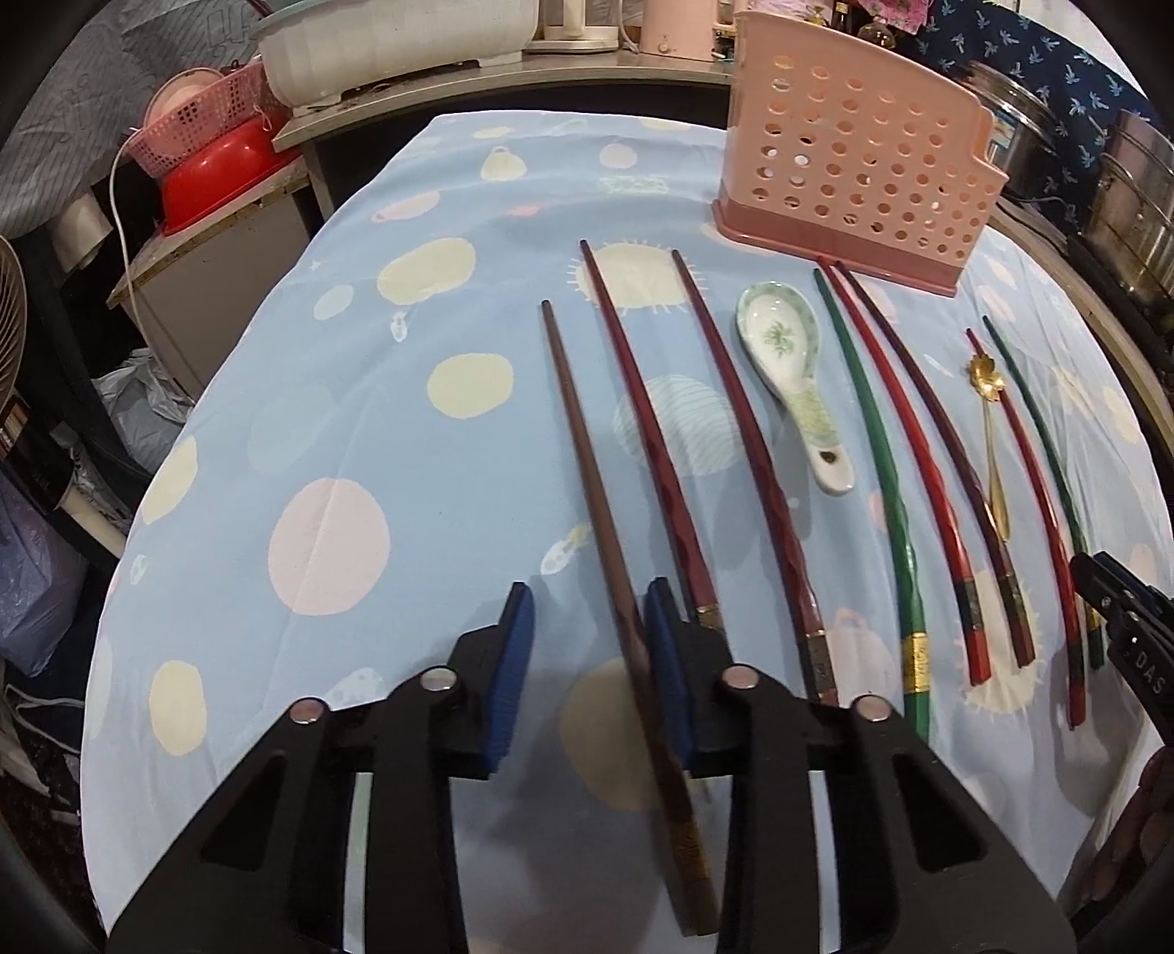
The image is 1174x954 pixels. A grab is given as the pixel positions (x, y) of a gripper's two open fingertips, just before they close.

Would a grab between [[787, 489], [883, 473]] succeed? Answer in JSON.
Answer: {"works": false, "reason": "off_balance"}

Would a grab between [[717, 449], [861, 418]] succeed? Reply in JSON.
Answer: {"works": true}

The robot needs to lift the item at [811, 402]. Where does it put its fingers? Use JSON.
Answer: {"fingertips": [[746, 401], [839, 395]]}

